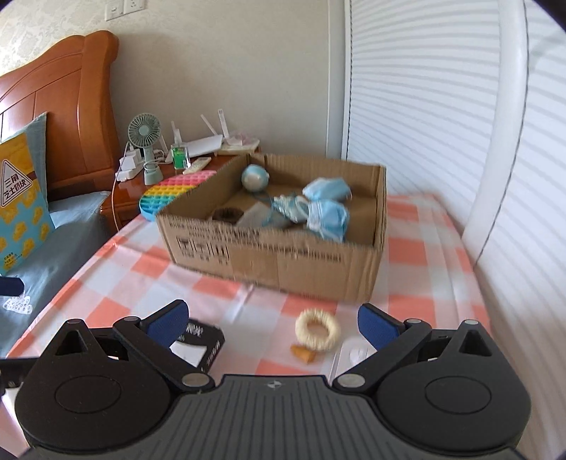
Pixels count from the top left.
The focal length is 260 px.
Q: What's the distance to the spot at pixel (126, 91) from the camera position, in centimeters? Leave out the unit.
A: 77.6
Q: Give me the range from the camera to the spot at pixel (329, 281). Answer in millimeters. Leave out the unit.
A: 256
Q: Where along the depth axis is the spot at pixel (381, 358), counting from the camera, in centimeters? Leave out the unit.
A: 6.7
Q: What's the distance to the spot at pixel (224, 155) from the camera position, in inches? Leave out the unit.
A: 33.9
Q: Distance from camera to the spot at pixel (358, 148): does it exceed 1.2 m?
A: No.
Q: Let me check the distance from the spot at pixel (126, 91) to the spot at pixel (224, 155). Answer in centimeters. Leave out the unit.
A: 50.0
